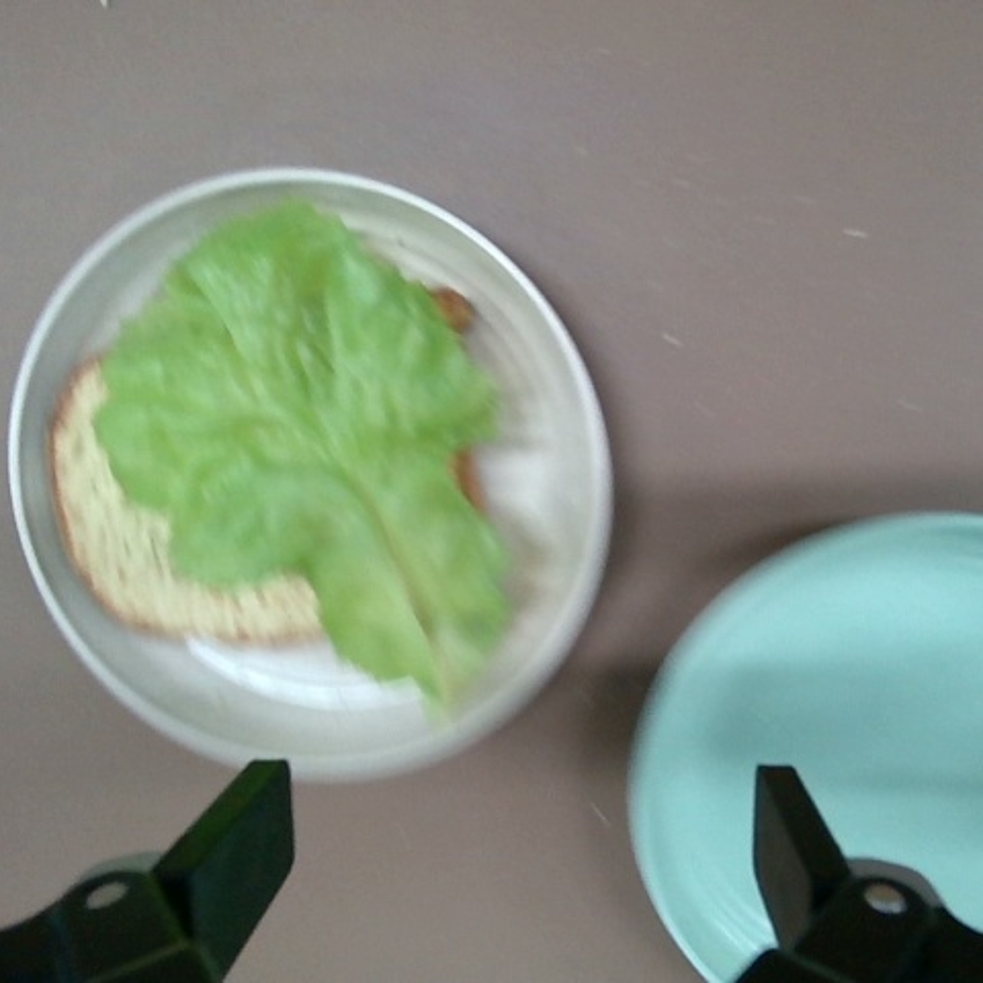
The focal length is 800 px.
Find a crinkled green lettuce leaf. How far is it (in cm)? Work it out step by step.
Pixel: (293, 404)
Opposite edges: (231, 586), (442, 319)
Apparent size = sqrt((442 - 231)^2 + (586 - 319)^2) = 340 px
Actual size: about 10.0 cm
Distance = focal length * actual size / apparent size = 800 * 10.0 / 340 = 23.5 cm
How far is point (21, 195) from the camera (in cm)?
27.7
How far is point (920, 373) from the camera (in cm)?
27.2
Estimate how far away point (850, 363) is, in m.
0.273
